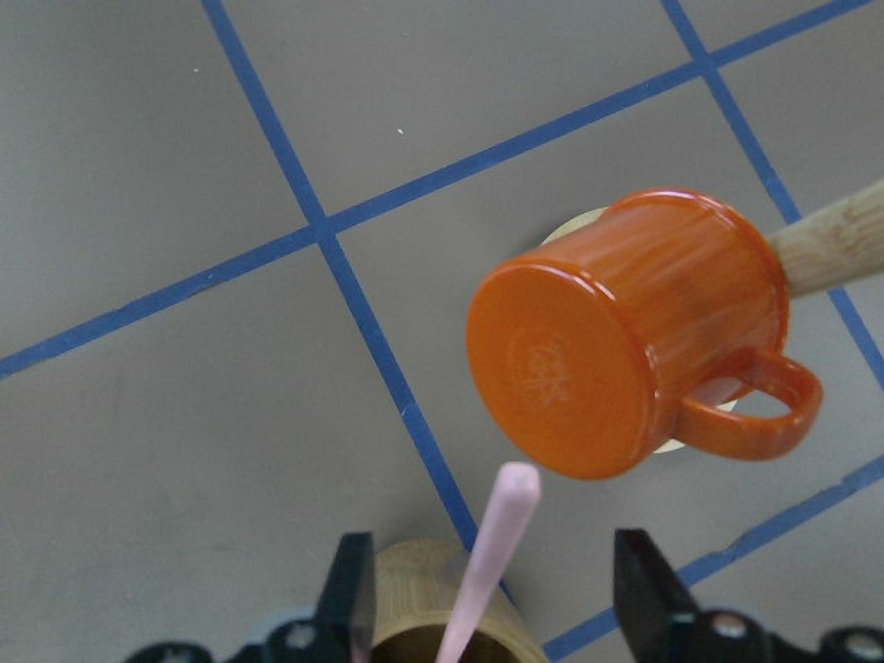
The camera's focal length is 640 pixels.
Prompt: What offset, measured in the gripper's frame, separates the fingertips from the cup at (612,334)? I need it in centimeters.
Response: right by 2.9, up by 5.7 and forward by 0.3

